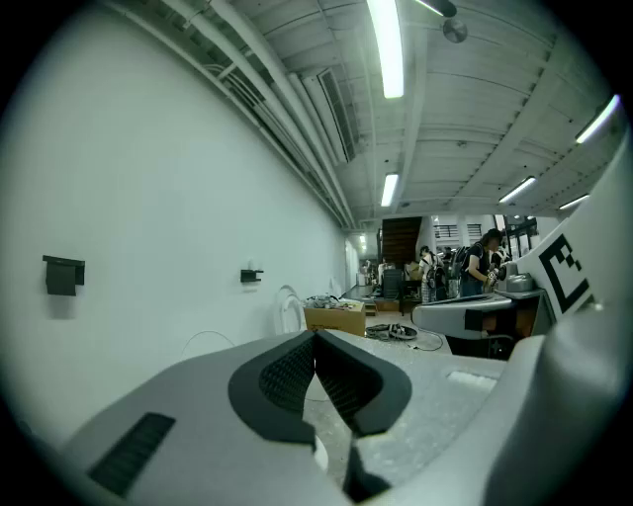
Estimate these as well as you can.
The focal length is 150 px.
**Answer this for the image: the point at 218,261 closer to the camera than the point at 262,223? Reply YES or NO.**
YES

**From where this photo was taken, how far away is the point at 336,193?**
The depth is 8.5 feet.

**What's the distance from my viewpoint to the point at 326,258?**
10.1 feet.

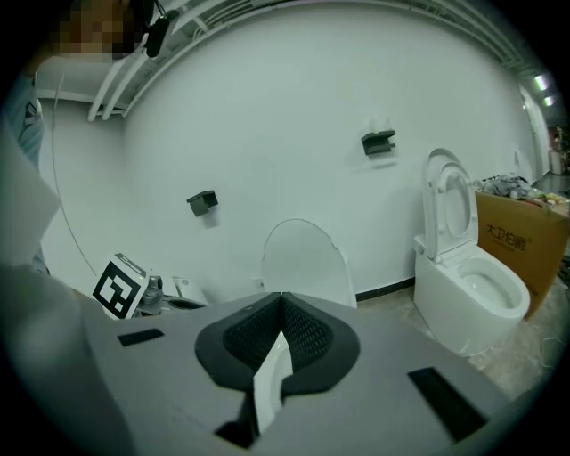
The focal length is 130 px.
**From where this photo was taken, how far away is the point at 289,199?**
The depth is 2.5 feet.

**What's the distance from my viewpoint to the point at 216,119?**
2.2 feet.

